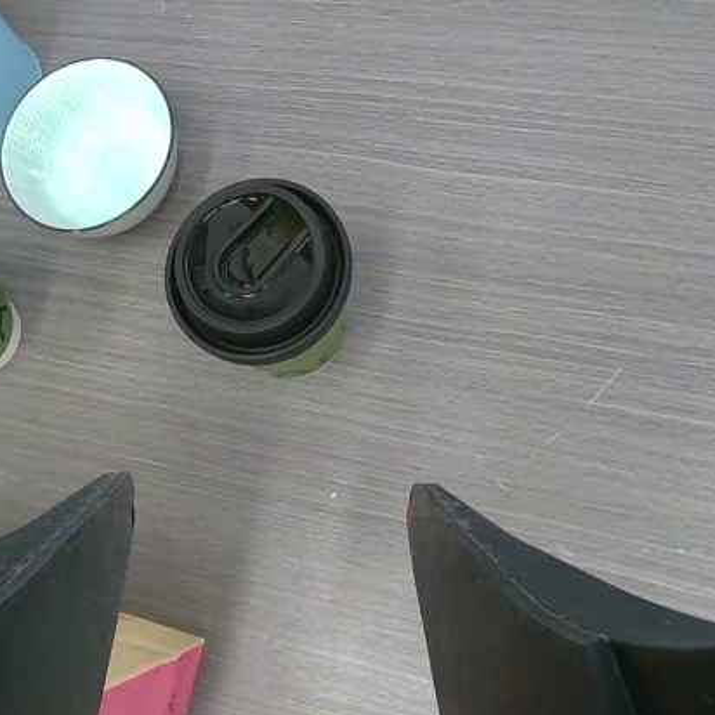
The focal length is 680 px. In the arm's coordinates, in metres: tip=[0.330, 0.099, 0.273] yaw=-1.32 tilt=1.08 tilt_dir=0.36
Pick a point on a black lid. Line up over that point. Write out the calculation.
Black lid: at (261, 259)
Spot straight below the gripper: (363, 531)
Error right in the picture ≈ -0.034 m
Error up in the picture ≈ 0.118 m
Picture right, in the arm's axes = (cos(yaw), sin(yaw)) = (cos(-1.32), sin(-1.32)) = (0.248, -0.969)
Picture up, in the arm's axes = (-sin(yaw), cos(yaw)) = (0.969, 0.248)
Move = error right × picture right + error up × picture up = -0.034 × (0.248, -0.969) + 0.118 × (0.969, 0.248) = (0.106, 0.062) m
Goal = tip + move = (0.330, 0.099) + (0.106, 0.062) = (0.436, 0.161) m
Length of the move = √(0.106² + 0.062²) = 0.123 m
Lined up already (within 0.02 m)? 0.123 ≥ 0.02, so no
